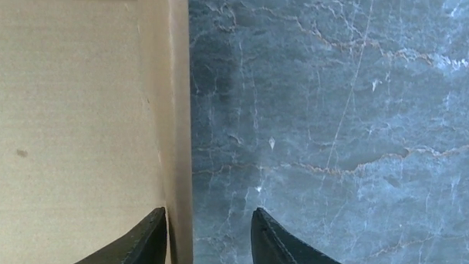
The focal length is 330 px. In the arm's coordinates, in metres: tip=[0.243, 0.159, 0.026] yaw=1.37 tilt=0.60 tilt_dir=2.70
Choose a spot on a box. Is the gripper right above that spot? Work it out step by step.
Box: pixel (39, 123)
Where the gripper would land: (202, 199)
Gap right in the picture ~ -0.070 m
Gap up in the picture ~ 0.040 m
Picture right, in the arm's axes = (cos(yaw), sin(yaw)) = (cos(1.37), sin(1.37)) = (0.199, 0.980)
Picture up, in the arm's axes = (-sin(yaw), cos(yaw)) = (-0.980, 0.199)
Move = gap right * picture right + gap up * picture up = -0.070 * (0.199, 0.980) + 0.040 * (-0.980, 0.199) = (-0.053, -0.061) m
New position = tip + move = (0.243, 0.159) + (-0.053, -0.061) = (0.190, 0.098) m
Length of the move = sqrt((-0.053)**2 + (-0.061)**2) = 0.081 m
Lined up (within 0.02 m)? 0.081 >= 0.02, so no
